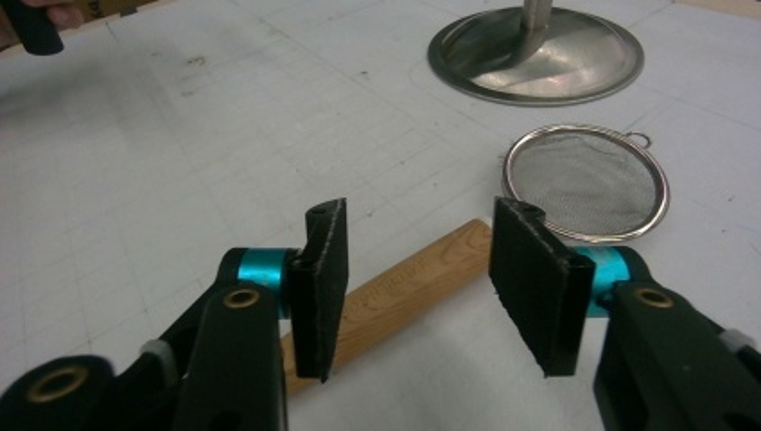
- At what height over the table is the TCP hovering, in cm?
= 5.4
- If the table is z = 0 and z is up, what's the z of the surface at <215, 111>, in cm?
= 0.0
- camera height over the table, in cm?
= 14.3
